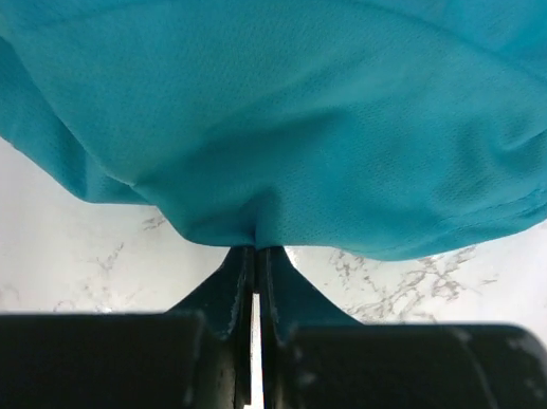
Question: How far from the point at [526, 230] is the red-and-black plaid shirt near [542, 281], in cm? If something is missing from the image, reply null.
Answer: null

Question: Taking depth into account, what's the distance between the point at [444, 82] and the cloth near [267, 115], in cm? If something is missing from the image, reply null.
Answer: 6

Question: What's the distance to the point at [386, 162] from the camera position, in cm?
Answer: 14

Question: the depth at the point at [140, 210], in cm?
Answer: 15

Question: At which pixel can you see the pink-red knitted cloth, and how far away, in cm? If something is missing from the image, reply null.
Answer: null

